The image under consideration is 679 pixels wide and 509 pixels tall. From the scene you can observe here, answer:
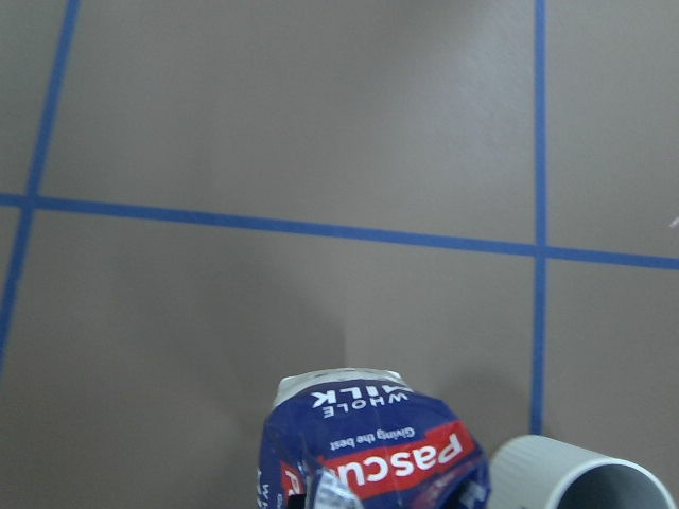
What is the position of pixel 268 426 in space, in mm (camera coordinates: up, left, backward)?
(-81, 34, -236)

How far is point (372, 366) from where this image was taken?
1.237ft

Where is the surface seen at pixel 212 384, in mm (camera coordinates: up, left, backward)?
(-94, 94, -363)

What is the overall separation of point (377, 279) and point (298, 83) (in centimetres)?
17.4

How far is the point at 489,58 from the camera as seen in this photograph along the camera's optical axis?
42.8cm

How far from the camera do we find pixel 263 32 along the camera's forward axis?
0.41 metres

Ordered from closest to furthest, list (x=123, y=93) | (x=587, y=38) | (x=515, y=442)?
(x=515, y=442), (x=123, y=93), (x=587, y=38)

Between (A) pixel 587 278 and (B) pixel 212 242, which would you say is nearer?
(B) pixel 212 242

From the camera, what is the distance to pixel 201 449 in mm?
355

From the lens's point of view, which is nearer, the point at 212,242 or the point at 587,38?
the point at 212,242

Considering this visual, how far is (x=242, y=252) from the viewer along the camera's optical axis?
0.38 meters

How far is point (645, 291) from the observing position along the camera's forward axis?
0.41 metres

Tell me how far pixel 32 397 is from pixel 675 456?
49.0 centimetres

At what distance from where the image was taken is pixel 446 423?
0.22 m

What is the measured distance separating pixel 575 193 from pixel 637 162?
6.6 centimetres

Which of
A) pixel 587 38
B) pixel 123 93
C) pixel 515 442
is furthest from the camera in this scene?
pixel 587 38

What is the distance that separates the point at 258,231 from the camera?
38.5cm

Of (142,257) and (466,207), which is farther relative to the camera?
(466,207)

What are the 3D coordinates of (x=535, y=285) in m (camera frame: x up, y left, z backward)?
(-0.023, -0.158, -0.399)

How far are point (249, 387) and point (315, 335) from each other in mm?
61

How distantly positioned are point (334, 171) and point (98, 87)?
19.9cm

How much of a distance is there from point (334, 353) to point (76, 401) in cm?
18.8

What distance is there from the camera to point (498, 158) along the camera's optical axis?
41.3 cm
